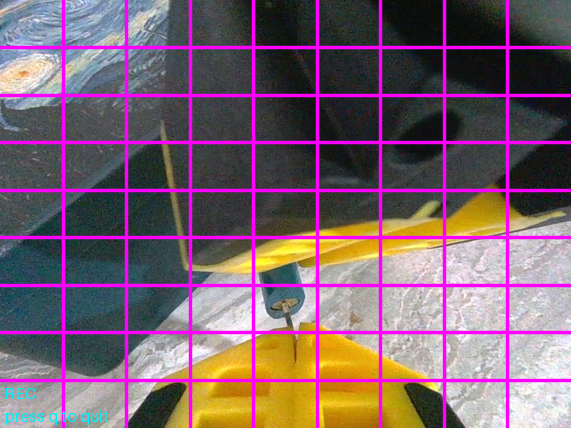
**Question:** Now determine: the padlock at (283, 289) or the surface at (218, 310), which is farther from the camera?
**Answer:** That would be the surface at (218, 310).

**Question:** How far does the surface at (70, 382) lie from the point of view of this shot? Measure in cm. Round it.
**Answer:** I'd say 13 cm.

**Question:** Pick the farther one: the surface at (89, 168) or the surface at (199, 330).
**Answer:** The surface at (199, 330), it's more distant.

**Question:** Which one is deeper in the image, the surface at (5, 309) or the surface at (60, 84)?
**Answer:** My answer is the surface at (60, 84).

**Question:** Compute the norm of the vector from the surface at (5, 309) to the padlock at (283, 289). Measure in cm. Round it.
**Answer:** Approximately 7 cm.

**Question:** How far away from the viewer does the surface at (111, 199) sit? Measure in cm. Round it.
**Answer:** I'd say 9 cm.

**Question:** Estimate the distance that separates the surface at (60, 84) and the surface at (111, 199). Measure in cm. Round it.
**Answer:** 5 cm or so.

